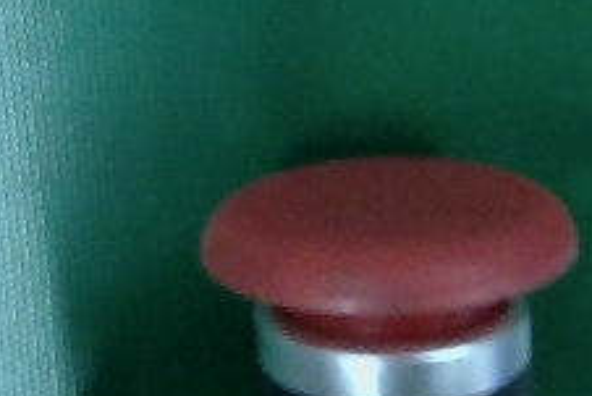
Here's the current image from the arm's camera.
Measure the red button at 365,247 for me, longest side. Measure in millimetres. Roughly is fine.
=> 42 mm
